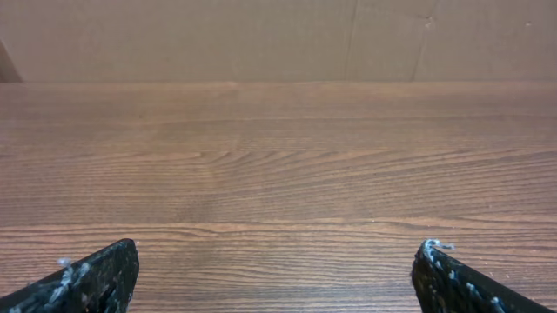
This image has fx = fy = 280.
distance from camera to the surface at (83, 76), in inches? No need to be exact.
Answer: 23 inches
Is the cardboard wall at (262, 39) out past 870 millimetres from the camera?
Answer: no
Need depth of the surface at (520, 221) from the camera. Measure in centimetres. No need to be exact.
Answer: 29 centimetres
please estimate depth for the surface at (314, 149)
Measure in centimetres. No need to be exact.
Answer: 39 centimetres
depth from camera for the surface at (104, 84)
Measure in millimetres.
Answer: 569 millimetres
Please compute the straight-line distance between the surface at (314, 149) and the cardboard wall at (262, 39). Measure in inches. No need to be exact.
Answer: 11 inches
